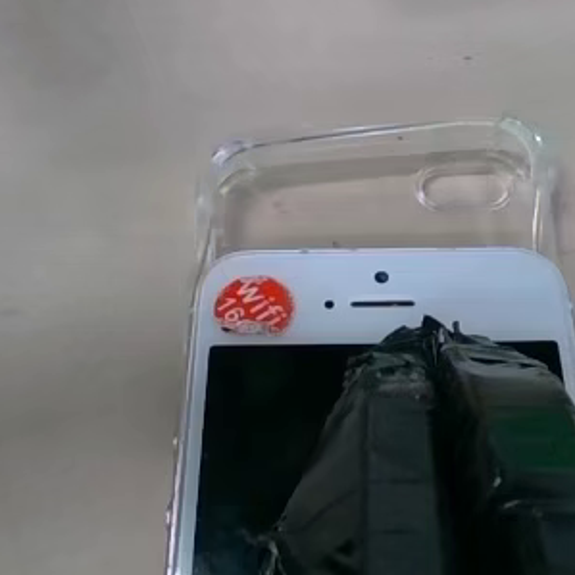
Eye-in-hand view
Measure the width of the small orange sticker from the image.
Roughly 1 cm

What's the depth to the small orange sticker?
Roughly 11 cm

